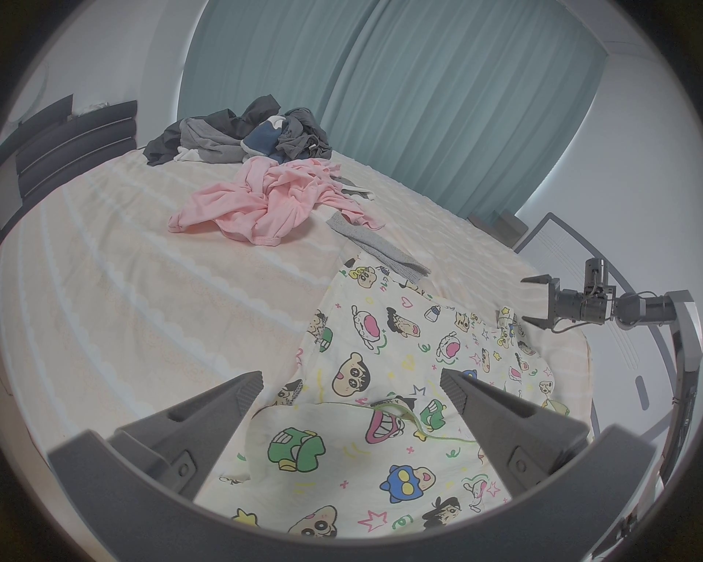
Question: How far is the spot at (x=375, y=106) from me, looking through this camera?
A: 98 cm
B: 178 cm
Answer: A

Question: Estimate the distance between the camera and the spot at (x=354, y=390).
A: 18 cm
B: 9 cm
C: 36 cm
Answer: A

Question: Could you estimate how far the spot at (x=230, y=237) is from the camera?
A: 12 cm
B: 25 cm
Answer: B

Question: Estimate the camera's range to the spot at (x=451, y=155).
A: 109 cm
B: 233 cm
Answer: A

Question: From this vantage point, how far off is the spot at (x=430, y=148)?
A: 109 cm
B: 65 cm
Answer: A

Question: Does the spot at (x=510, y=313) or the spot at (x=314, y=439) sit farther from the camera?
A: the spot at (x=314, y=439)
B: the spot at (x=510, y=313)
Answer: B

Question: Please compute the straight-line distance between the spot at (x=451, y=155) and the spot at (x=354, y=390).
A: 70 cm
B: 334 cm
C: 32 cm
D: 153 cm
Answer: D

